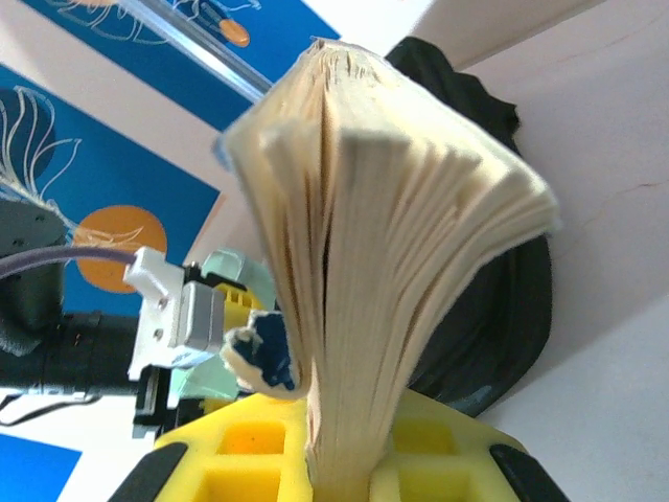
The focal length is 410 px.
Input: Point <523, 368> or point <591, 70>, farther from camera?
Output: Point <591, 70>.
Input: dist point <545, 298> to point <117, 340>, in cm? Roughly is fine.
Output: Around 29 centimetres.
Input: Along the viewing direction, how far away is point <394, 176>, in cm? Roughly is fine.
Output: Around 5 centimetres.
